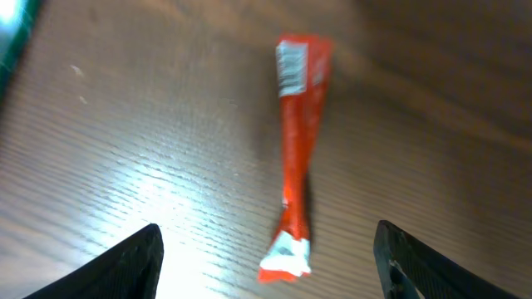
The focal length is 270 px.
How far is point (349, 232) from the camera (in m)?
0.18
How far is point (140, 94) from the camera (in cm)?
17.1
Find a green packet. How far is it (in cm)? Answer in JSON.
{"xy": [21, 17], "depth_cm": 15.8}
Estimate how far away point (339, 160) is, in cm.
18.0
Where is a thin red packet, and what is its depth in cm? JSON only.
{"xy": [303, 50], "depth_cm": 17.2}
